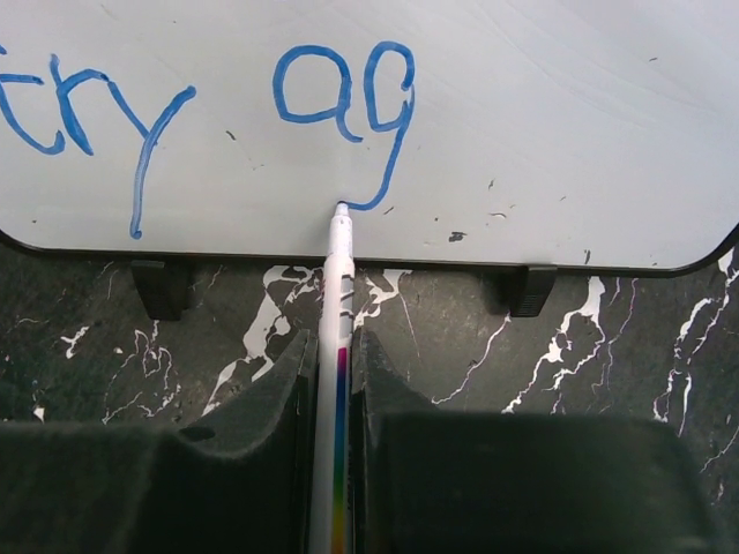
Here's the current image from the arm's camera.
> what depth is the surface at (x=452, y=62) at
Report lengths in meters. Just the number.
0.147
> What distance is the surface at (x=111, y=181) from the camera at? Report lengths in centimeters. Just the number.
17.4
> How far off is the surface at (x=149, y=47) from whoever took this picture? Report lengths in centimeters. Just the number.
14.1
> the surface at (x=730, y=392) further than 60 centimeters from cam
no
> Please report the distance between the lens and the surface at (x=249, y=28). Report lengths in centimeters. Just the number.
13.8
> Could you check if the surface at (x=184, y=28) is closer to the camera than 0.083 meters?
no
